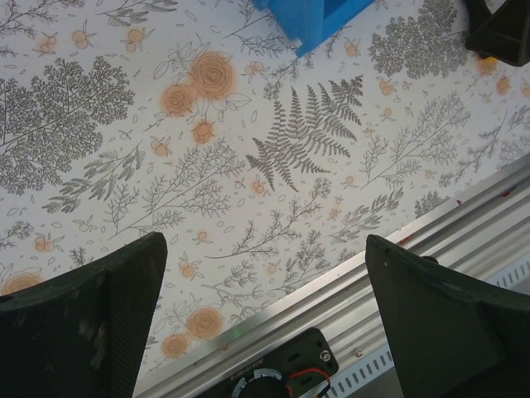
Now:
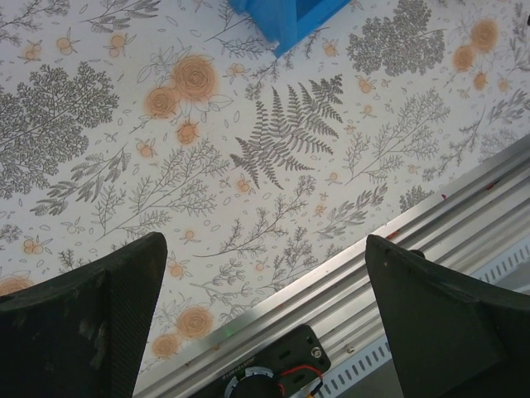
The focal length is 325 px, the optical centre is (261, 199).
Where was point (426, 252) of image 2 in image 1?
[439, 258]
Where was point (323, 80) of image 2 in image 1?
[343, 80]
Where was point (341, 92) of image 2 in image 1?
[361, 94]
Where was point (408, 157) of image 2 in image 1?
[426, 162]
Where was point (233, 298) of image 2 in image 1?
[243, 300]
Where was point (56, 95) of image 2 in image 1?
[71, 90]
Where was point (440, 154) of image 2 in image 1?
[458, 160]
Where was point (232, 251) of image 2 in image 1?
[244, 253]
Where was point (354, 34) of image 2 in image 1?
[376, 34]
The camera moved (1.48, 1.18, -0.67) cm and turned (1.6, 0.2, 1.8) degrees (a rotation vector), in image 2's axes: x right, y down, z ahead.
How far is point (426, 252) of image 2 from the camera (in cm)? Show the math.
Same point in image 1: (439, 258)
Lens distortion: small
Without the rotation = (439, 258) rotated by (-1.6, -0.2, -1.8) degrees = (440, 262)
Parallax in x = 440 - 426 = 14 px
Pixels from centre = 440 - 261 = 179 px
Depth = (focal length * move right - pixels from centre * move ahead) / parallax = (325 * 1.48 - 179 * (-0.67)) / 14 = (481 - (-119.93)) / 14 = 600.93 / 14 = 42.9 cm
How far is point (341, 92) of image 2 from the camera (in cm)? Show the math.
Same point in image 1: (361, 94)
Lens distortion: small
Without the rotation = (361, 94) rotated by (-1.6, -0.2, -1.8) degrees = (356, 101)
Parallax in x = 356 - 341 = 15 px
Pixels from centre = 356 - 261 = 95 px
Depth = (focal length * move right - pixels from centre * move ahead) / parallax = (325 * 1.48 - 95 * (-0.67)) / 15 = (481 - (-63.65)) / 15 = 544.65 / 15 = 36.3 cm
